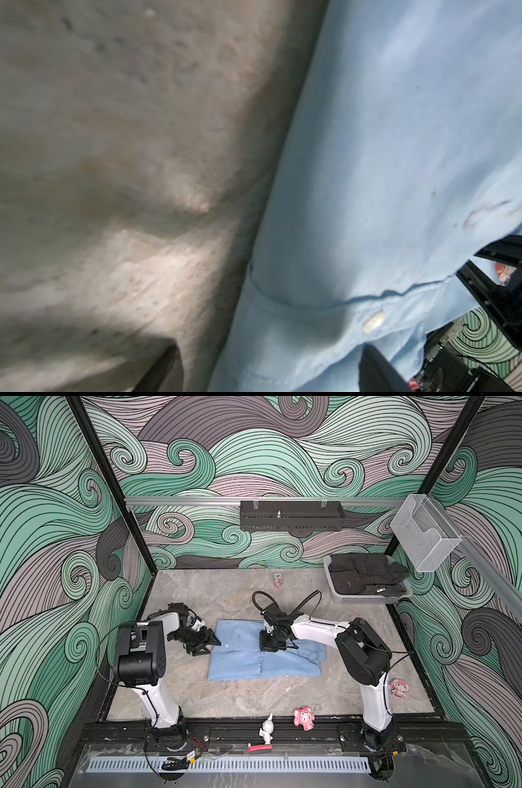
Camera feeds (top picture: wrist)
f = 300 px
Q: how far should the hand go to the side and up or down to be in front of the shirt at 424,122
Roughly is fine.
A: Correction is 37mm to the right and 70mm up.
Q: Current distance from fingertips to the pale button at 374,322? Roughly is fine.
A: Estimated at 42mm.
